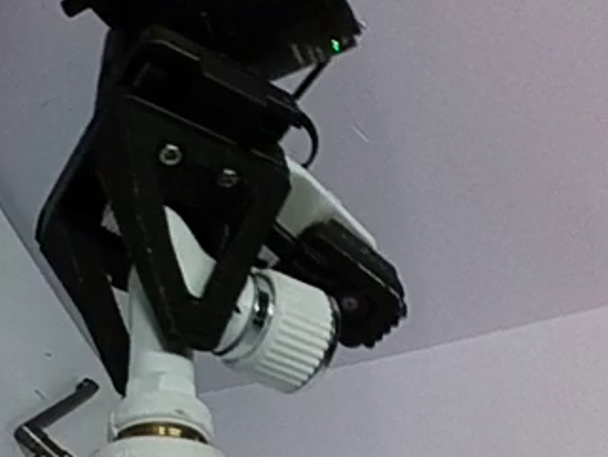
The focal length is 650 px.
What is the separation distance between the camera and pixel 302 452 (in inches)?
34.73

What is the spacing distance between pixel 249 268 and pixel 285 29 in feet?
0.431

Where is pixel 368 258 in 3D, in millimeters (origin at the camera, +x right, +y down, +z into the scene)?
(26, 12, 260)

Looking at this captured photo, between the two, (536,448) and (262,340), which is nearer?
(262,340)

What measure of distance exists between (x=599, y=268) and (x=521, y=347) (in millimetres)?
164

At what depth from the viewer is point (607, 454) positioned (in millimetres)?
755

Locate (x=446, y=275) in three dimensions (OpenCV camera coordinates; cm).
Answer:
(19.8, 6.4, 89.6)

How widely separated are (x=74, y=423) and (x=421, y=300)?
0.512 m

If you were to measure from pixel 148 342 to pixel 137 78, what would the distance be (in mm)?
90

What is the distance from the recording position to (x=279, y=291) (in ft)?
0.672

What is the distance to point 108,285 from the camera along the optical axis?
195 millimetres

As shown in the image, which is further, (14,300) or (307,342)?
(14,300)

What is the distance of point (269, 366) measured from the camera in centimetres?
20.0

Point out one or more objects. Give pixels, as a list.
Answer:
- dark crank [53,440]

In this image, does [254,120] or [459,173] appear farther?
[459,173]

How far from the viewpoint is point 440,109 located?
0.748 m

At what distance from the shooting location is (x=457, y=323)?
951 mm

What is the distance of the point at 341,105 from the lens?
743mm
